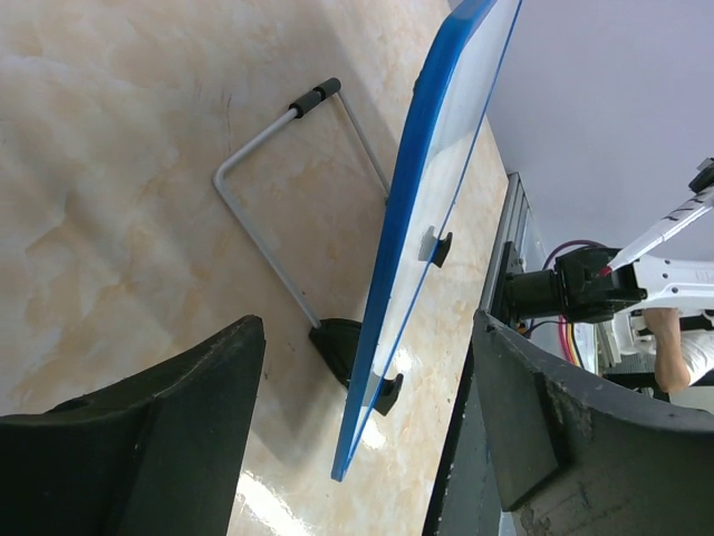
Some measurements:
the marker at pixel (x=663, y=226) depth along approach from the fingertips:
84mm
the marker at pixel (x=663, y=226) horizontal side vs hand:
right
